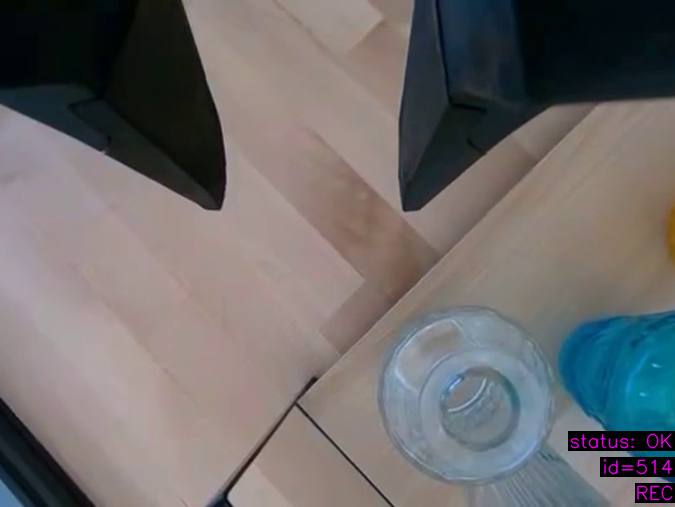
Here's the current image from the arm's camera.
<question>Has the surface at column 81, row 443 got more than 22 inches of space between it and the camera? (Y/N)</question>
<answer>N.</answer>
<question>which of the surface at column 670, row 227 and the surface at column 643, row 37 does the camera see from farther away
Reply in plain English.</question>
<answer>As for the surface at column 670, row 227 and the surface at column 643, row 37, the farther away is the surface at column 670, row 227.</answer>
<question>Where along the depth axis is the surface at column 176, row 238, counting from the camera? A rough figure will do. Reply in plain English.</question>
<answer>Seen from the camera, the surface at column 176, row 238 lies at a depth of 13 inches.</answer>
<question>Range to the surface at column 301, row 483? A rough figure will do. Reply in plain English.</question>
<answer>The surface at column 301, row 483 appears at a camera distance of 12 inches.</answer>
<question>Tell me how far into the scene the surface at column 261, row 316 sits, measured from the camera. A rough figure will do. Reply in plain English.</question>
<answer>In camera coordinates, the surface at column 261, row 316 has a depth of 13 inches.</answer>
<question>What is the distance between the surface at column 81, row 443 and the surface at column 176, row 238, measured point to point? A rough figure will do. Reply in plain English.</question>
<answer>The segment joining the surface at column 81, row 443 and the surface at column 176, row 238 has a length of 6 inches.</answer>
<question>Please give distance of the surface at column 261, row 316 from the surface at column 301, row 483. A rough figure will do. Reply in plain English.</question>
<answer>Measured point to point, the surface at column 261, row 316 and the surface at column 301, row 483 are 5 inches apart.</answer>
